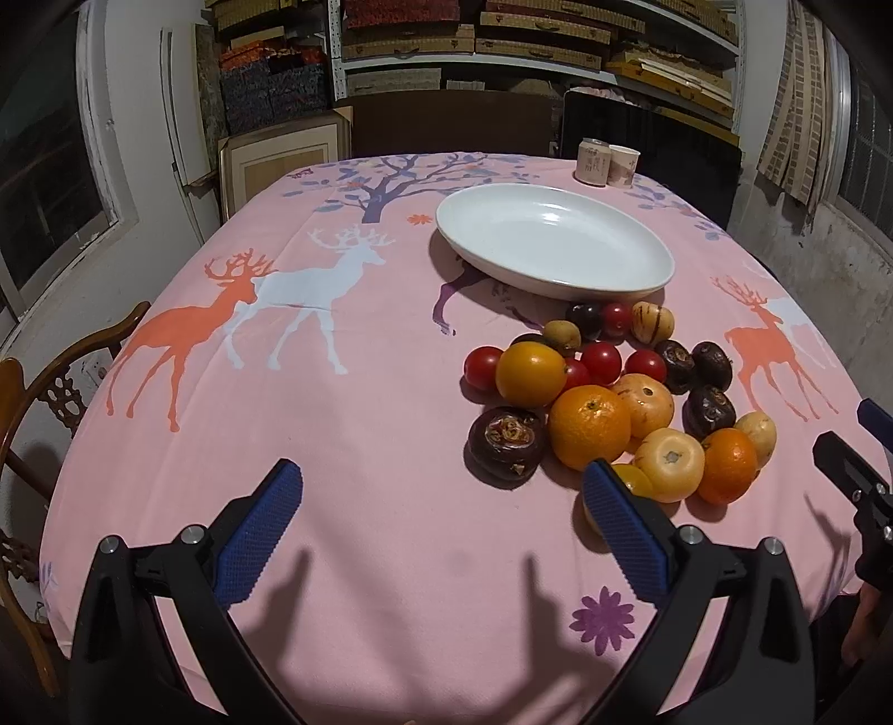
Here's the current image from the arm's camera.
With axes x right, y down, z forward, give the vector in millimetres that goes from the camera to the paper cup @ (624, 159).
(357, -406, 508)
